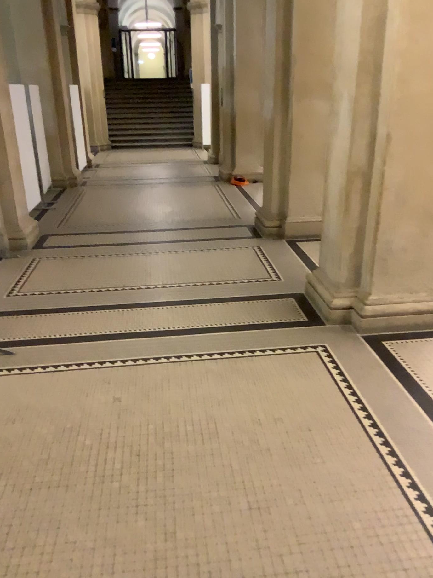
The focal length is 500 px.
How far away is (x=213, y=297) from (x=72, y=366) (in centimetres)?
155

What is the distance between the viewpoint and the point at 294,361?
3636mm

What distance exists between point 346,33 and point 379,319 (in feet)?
7.15

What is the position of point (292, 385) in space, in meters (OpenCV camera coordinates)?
(0.50, 0.64, 3.34)

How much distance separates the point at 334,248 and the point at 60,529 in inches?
116

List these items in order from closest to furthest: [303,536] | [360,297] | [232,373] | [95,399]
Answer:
[303,536] < [95,399] < [232,373] < [360,297]

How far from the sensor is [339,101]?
3.87 metres

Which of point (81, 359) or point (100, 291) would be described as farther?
point (100, 291)

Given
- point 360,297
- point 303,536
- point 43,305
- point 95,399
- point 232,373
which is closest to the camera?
point 303,536

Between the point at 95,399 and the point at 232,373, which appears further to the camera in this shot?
the point at 232,373

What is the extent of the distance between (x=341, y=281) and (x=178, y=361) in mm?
1519

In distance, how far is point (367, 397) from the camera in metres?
3.19

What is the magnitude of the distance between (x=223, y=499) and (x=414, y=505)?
2.94ft

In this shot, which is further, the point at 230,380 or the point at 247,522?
the point at 230,380

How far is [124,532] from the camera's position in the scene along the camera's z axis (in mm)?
2249

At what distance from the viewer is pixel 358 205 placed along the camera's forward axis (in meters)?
3.90

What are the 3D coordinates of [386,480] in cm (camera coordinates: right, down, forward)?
(85, 96, 253)

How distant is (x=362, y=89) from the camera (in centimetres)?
366

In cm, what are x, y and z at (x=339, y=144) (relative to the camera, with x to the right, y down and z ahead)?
(98, -115, 398)

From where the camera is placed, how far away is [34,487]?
2.52m

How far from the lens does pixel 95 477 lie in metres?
2.57

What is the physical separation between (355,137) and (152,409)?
8.16 ft

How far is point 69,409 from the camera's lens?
312 centimetres
